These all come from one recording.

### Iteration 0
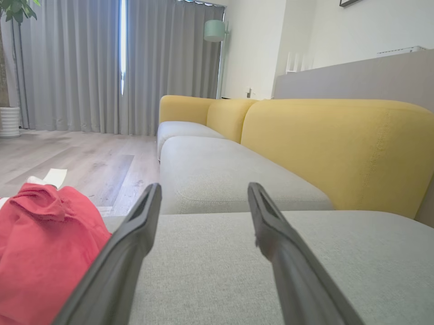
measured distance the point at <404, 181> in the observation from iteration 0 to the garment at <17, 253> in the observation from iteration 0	96.5 centimetres.

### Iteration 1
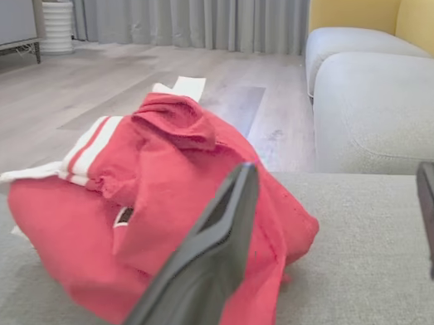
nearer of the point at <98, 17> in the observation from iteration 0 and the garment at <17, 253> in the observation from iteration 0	The garment at <17, 253> in the observation from iteration 0.
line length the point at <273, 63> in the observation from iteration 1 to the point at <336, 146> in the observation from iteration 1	254.6 centimetres.

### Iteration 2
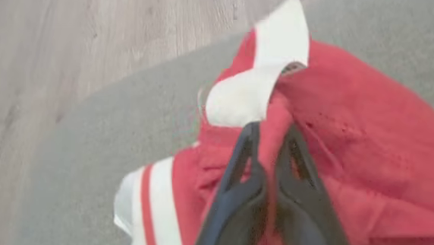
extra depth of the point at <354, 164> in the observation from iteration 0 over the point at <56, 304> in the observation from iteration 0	59.0 centimetres.
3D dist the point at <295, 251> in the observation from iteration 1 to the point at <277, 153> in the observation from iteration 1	121.9 centimetres.
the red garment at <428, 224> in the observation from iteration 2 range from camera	10.5 centimetres.
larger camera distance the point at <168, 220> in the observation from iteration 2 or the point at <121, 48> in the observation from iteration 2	The point at <121, 48> in the observation from iteration 2.
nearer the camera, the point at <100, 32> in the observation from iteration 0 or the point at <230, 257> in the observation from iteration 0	The point at <230, 257> in the observation from iteration 0.
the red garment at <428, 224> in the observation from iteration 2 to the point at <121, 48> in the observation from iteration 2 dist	93.1 centimetres.
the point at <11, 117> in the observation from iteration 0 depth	239.9 centimetres.
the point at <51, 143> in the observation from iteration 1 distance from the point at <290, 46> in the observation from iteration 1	250.9 centimetres.
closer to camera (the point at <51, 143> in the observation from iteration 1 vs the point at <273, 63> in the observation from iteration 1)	The point at <51, 143> in the observation from iteration 1.
